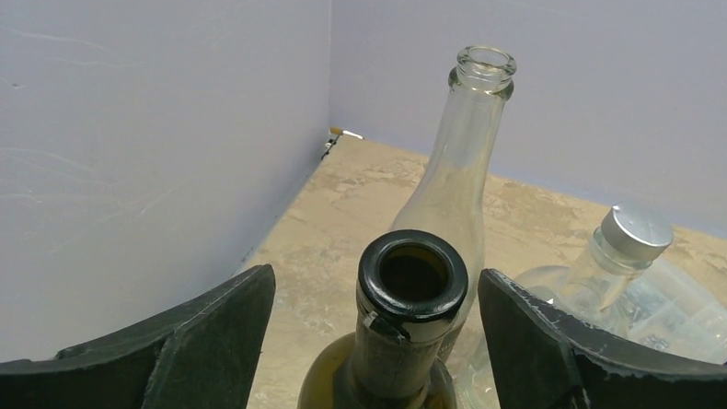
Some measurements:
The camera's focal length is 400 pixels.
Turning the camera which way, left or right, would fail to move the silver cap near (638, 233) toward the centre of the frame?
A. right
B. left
B
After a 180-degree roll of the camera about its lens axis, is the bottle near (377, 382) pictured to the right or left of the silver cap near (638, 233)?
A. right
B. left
A
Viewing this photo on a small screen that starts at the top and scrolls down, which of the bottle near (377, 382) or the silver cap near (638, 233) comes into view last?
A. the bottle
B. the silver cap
A
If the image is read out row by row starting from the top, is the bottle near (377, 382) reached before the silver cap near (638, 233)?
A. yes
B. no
B
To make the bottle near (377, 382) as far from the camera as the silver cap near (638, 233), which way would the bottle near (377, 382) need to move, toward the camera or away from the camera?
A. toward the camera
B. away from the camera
B
